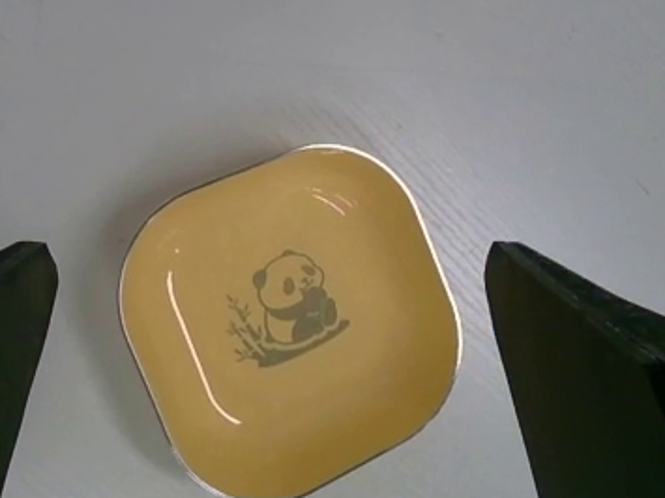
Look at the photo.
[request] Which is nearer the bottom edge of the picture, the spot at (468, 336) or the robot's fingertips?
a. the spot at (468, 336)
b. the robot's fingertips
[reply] a.
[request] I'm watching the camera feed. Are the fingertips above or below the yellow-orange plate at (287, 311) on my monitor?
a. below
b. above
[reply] b.
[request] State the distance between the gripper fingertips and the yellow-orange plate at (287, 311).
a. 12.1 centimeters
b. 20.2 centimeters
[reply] b.
